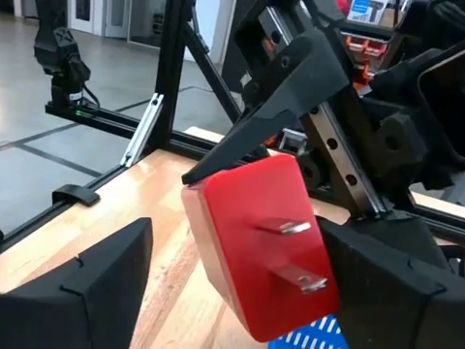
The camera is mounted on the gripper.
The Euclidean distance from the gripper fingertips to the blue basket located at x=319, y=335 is 21.3cm.
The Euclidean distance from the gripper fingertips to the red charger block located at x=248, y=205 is 2.4cm.
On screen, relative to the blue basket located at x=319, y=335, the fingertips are higher.
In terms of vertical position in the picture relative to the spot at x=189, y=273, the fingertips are further up.
